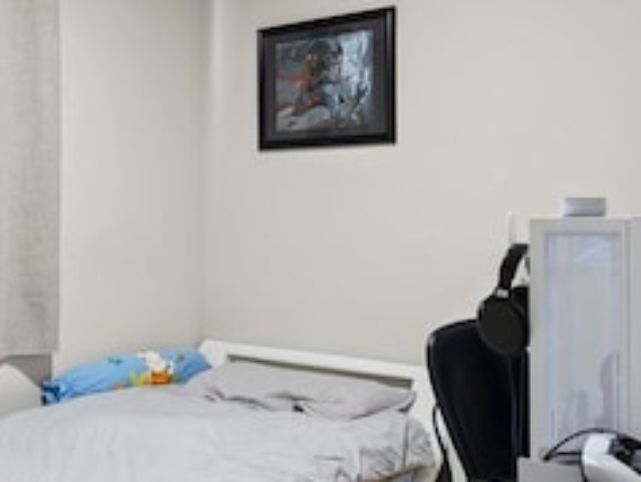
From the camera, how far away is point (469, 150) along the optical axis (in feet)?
12.3

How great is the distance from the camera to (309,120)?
418 centimetres

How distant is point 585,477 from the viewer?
130cm

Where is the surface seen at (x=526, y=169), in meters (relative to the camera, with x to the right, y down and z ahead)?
(0.80, -0.30, 3.63)

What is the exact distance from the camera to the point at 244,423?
3.29 m

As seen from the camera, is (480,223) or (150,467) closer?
(150,467)

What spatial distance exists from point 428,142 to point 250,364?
131cm

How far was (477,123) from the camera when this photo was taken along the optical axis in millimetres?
3745

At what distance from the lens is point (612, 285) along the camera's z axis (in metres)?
1.41

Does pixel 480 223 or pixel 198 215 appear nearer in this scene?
pixel 480 223

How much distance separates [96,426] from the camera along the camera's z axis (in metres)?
3.08

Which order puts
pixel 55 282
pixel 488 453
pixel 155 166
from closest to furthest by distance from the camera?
pixel 488 453, pixel 55 282, pixel 155 166

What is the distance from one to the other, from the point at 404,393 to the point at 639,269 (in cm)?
239

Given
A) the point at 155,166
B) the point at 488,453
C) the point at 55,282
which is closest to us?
the point at 488,453

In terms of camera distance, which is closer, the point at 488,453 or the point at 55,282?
the point at 488,453

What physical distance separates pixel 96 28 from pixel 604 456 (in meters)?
3.25

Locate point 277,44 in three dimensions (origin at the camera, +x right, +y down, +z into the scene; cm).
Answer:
(-23, -98, 425)

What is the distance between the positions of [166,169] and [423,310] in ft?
4.80

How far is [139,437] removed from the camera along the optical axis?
2.99 metres

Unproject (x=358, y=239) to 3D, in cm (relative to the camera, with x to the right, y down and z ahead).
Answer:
(15, -1, 406)

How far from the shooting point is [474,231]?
3758 millimetres

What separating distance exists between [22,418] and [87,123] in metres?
1.41

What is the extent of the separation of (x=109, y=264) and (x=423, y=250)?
56.9 inches
